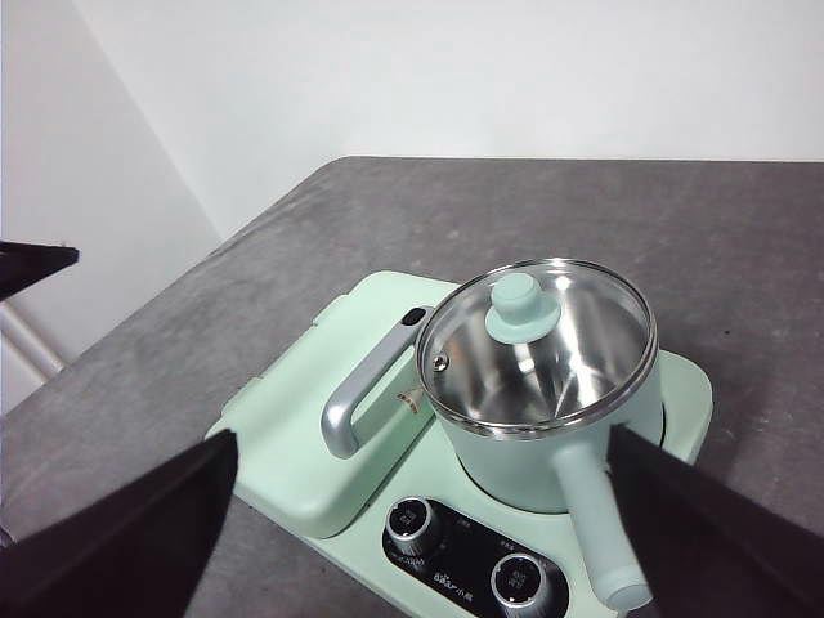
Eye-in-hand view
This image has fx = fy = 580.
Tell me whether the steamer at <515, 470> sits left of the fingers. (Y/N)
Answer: N
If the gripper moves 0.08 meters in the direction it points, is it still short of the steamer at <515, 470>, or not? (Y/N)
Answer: Y
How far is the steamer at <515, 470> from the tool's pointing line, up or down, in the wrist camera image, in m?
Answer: Down 0.152 meters
